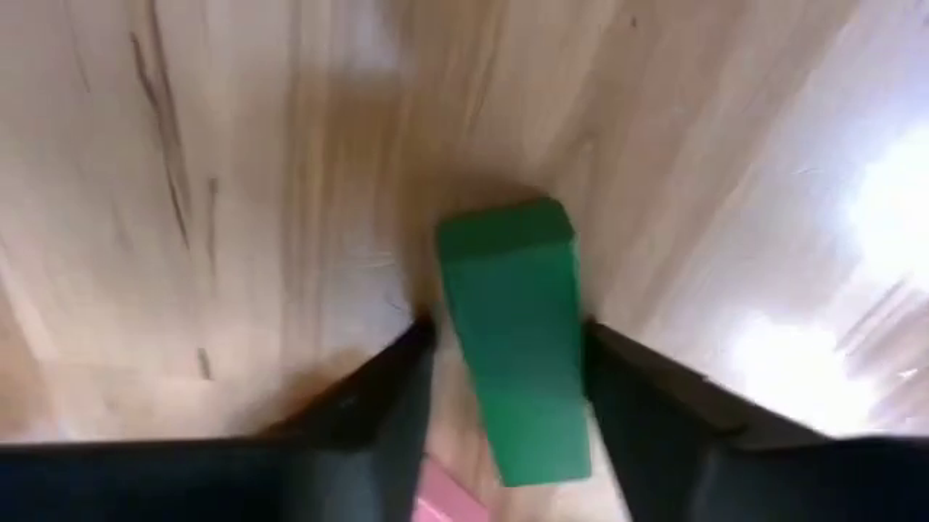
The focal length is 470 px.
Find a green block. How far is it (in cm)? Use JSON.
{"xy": [504, 245], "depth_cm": 7.8}
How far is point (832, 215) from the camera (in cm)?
9.1
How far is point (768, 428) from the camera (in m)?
0.062
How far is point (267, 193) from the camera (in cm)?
8.2
